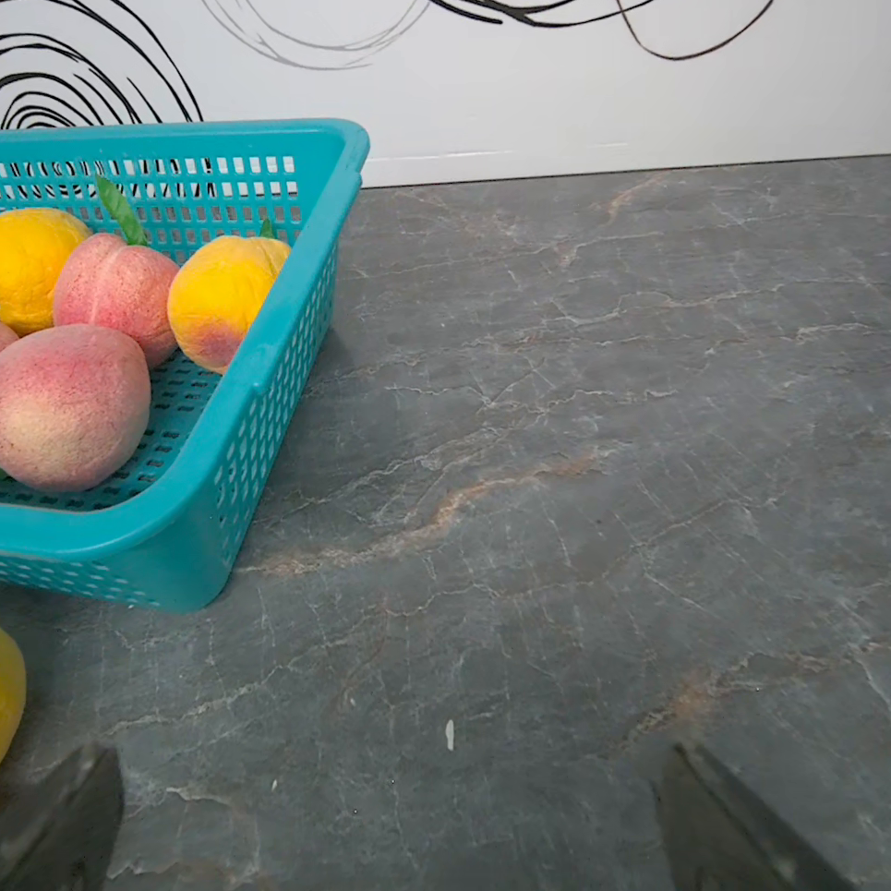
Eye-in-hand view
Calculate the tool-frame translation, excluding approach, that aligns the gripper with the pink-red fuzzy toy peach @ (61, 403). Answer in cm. 15.1 left and 5.2 down
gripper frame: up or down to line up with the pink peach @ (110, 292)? down
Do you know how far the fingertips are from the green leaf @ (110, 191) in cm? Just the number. 33.1
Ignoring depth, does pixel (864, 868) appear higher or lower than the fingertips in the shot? lower
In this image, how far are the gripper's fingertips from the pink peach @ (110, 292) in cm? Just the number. 29.5
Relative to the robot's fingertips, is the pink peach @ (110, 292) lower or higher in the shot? higher
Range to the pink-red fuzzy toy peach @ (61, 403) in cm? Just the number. 27.2
